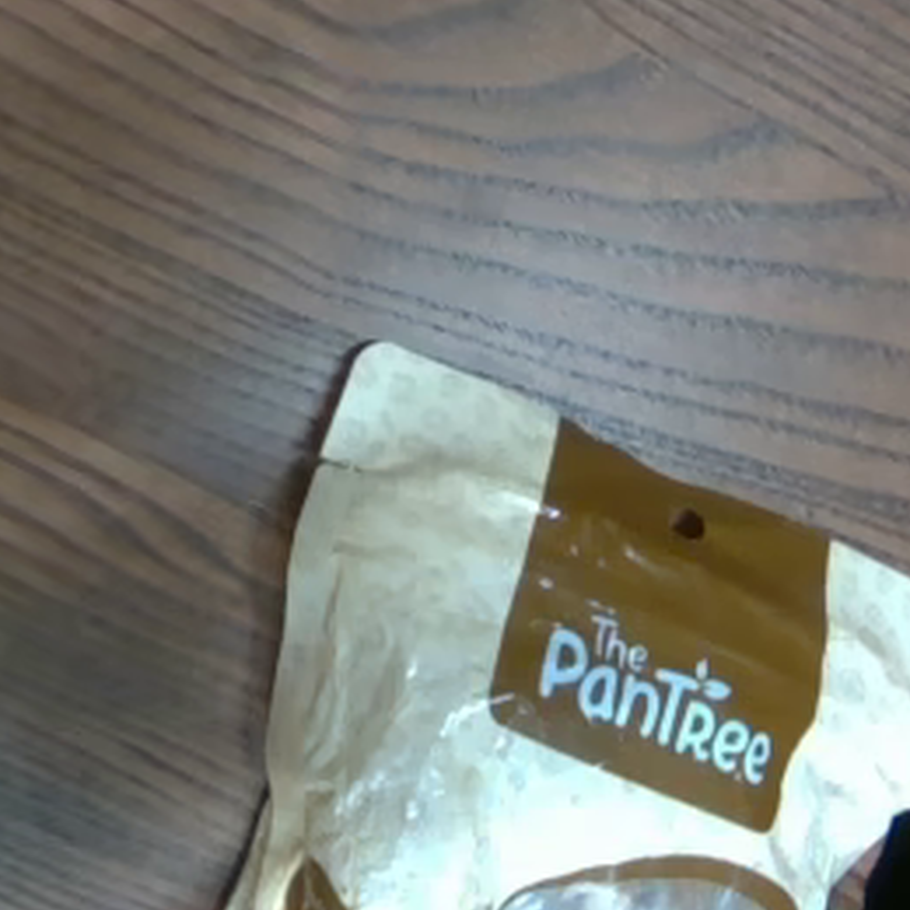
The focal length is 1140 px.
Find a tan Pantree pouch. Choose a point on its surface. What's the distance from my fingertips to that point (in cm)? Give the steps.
Where the fingertips would meet: pixel (295, 864), depth: about 9.5 cm
Tan Pantree pouch: pixel (621, 691), depth: about 21.4 cm
Ahead = object depth - fingertip depth = 21.4 - 9.5 = 11.9 cm
Right of the fingertips: about 6.0 cm
Down from the fingertips: about 1.0 cm
Straight-line distance = sqrt(ahead^2 + right^2 + down^2) = sqrt(11.9^2 + 6.0^2 + 1.0^2) = 13.4 cm
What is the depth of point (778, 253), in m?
0.24
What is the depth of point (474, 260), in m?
0.24
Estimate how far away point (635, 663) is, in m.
0.21
